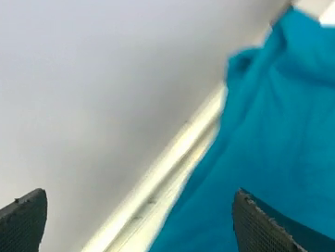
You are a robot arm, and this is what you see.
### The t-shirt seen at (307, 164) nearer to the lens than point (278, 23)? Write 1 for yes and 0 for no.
1

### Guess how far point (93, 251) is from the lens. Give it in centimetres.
around 26.3 cm

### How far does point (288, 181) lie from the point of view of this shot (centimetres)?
around 21.2 cm

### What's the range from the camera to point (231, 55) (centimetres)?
around 28.0 cm

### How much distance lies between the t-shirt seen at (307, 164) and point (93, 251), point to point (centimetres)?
around 16.4 cm

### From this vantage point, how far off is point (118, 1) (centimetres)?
around 20.4 cm

